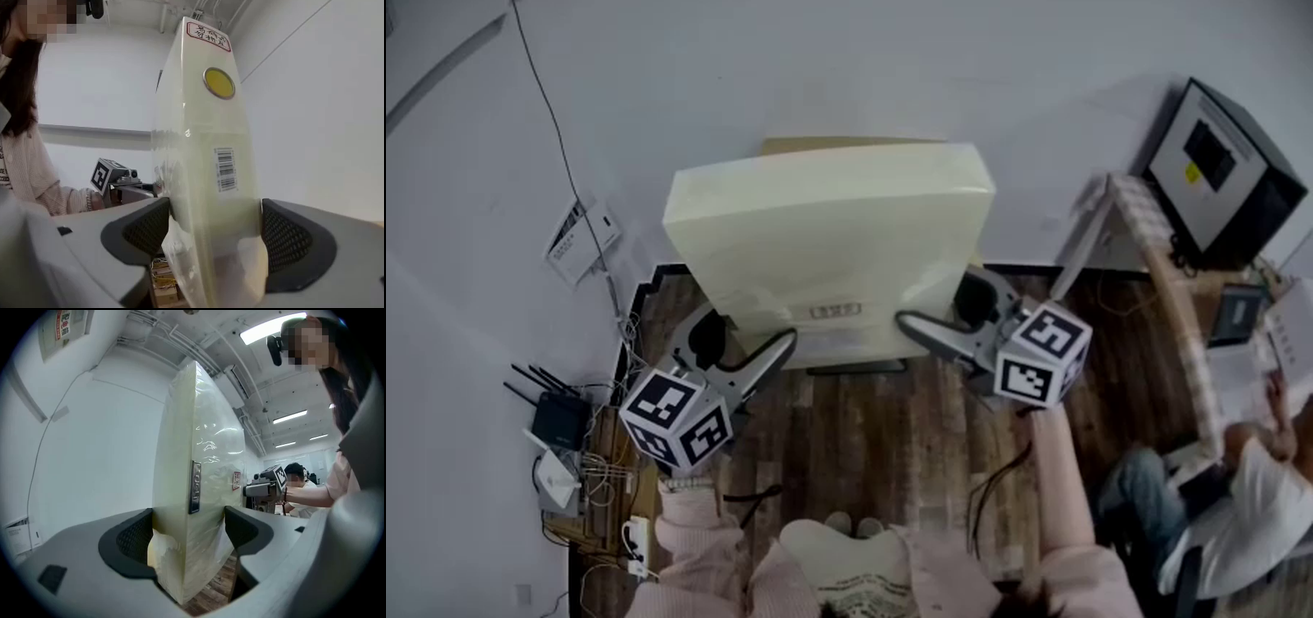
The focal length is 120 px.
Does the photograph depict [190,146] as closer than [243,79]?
Yes

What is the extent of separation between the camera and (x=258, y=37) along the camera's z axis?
2.746 feet

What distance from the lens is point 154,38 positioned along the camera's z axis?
1.191m

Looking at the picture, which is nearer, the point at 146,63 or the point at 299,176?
the point at 299,176

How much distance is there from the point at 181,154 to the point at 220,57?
96mm

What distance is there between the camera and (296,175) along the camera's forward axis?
66.9 centimetres

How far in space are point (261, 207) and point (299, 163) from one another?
2.811 feet

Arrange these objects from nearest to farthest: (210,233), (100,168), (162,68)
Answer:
1. (210,233)
2. (100,168)
3. (162,68)

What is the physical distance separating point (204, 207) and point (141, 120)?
1157 mm

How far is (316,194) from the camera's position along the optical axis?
0.535 meters

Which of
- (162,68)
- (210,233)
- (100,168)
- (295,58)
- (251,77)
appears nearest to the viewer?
(210,233)

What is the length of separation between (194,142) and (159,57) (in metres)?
1.605

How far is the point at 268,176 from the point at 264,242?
3.332ft

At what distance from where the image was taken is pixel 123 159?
113.7 cm

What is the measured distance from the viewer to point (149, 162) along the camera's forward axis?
1196 mm

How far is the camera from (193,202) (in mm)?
83

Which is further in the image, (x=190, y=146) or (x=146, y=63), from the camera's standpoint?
(x=146, y=63)

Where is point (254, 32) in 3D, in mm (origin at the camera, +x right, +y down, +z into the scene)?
(652, -1345, 872)

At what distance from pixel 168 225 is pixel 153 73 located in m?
1.436

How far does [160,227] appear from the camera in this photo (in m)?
0.104

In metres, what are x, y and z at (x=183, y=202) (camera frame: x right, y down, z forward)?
(-0.007, 0.035, 0.091)

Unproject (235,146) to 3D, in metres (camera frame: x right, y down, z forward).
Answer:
(0.034, -0.006, 0.092)

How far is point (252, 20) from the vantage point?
33.35 inches
